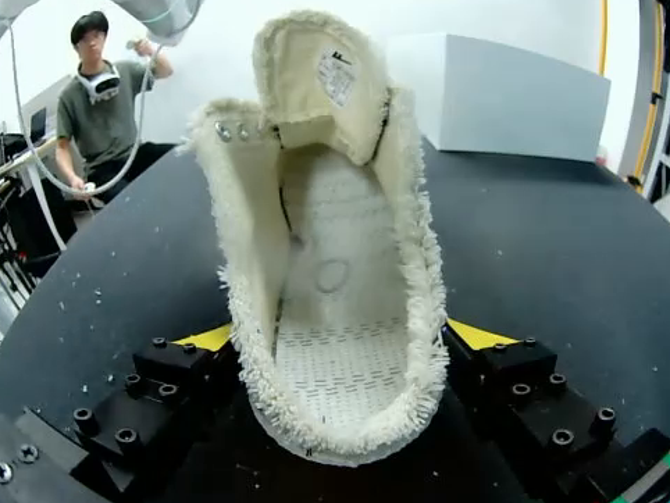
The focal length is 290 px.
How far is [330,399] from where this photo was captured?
3.55 inches

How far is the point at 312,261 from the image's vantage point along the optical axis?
142mm

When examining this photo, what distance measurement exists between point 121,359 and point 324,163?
15.9cm

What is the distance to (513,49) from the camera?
0.230 meters

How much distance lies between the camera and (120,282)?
0.162 m

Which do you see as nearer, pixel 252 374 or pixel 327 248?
pixel 252 374

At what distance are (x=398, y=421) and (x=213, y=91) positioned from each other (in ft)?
5.543

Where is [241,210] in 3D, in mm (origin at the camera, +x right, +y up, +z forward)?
(-36, 15, 107)

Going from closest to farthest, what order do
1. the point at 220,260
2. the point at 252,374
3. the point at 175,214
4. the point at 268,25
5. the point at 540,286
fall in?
the point at 252,374 < the point at 268,25 < the point at 540,286 < the point at 220,260 < the point at 175,214

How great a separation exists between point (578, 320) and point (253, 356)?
0.166 m

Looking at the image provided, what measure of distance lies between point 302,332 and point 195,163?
297 millimetres

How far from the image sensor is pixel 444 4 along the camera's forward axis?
3.325 feet

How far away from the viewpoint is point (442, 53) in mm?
251

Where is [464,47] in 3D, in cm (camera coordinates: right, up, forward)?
(14.1, 21.9, 23.9)

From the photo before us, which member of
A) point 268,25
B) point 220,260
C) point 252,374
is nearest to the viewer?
point 252,374

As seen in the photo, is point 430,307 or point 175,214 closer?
point 430,307

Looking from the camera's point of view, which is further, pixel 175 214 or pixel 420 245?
pixel 175 214

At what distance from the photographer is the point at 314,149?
167 mm

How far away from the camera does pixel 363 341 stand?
4.29 inches

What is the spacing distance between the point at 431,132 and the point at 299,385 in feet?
1.097

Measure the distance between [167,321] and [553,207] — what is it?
0.311m

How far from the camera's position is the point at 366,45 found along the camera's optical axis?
11.0 cm

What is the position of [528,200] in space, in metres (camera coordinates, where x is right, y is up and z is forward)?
(0.178, 0.043, 0.224)
